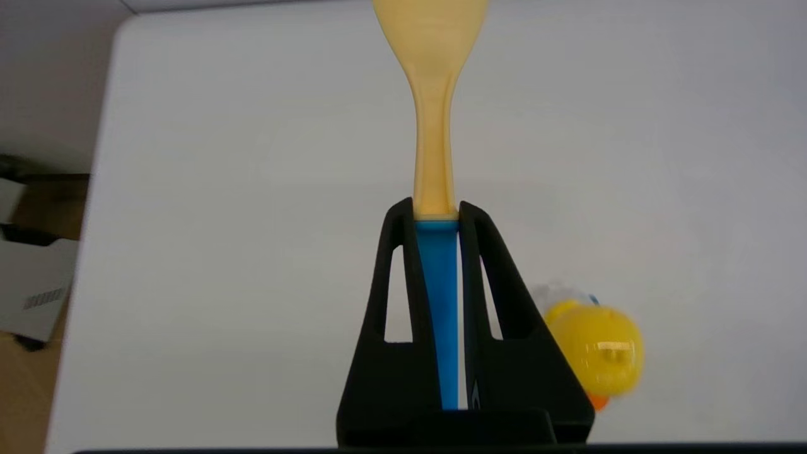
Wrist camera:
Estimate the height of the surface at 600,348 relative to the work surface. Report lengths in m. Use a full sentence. Relative to the work surface, the height of the surface at 600,348 is 0.109m.
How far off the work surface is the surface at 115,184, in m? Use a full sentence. Relative to the work surface, the height of the surface at 115,184 is 0.000m.
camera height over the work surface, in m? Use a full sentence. The lens's height over the work surface is 0.350m.
